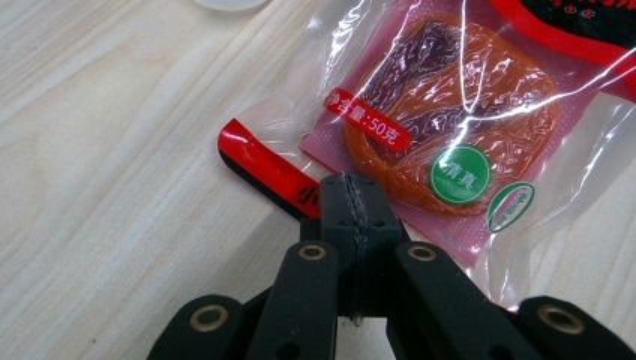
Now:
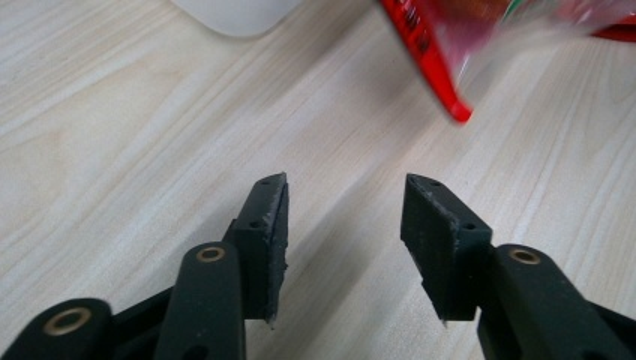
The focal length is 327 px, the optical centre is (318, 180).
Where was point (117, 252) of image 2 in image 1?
[112, 272]
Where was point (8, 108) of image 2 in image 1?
out of view
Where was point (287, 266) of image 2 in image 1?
hidden
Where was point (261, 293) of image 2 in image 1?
on the gripper
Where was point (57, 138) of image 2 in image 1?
[34, 144]
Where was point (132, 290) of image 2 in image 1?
[132, 314]
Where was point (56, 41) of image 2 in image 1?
[21, 27]
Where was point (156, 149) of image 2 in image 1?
[147, 151]
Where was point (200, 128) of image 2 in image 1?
[194, 123]
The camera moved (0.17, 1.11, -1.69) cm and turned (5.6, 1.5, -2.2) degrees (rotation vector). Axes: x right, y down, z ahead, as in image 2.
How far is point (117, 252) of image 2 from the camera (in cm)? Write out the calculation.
Match in image 1: (112, 272)
Lens distortion: small
With the camera's turn undone = (112, 272) rotated by (-5.6, -1.5, 2.2) degrees = (89, 301)
Shift in y = 301 − 252 = 49 px
Pixels from centre = 301 − 180 = 121 px
Depth = (focal length × move down − pixels from centre × move ahead) ÷ shift = (327 × 1.11 − 121 × (-1.69)) ÷ 49 = (362.97 − (-204.49)) ÷ 49 = 567.46 ÷ 49 = 11.6 cm
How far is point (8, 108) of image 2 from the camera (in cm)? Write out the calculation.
Match in image 1: out of view, so can't triangulate
Estimated depth ≈ 13.0 cm
